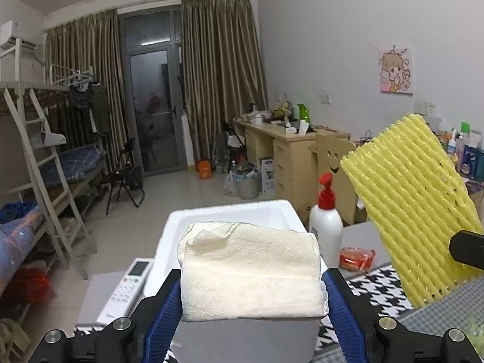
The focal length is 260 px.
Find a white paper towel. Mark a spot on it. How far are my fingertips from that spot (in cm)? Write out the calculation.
Where the fingertips would meet: at (253, 273), depth ≈ 13.1 cm
White paper towel: at (239, 270), depth ≈ 11.5 cm
Ahead = object depth − fingertip depth = 11.5 − 13.1 = -1.6 cm
Right of the fingertips ≈ -0.7 cm
Down from the fingertips ≈ -0.5 cm
Distance = √(ahead² + right² + down²) = √((-1.6)² + (-0.7)² + (-0.5)²) = 1.8 cm
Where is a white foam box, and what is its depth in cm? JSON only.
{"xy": [218, 346], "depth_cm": 24.5}
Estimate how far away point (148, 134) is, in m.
3.57
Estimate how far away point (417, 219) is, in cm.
12.9
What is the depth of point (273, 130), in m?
2.25
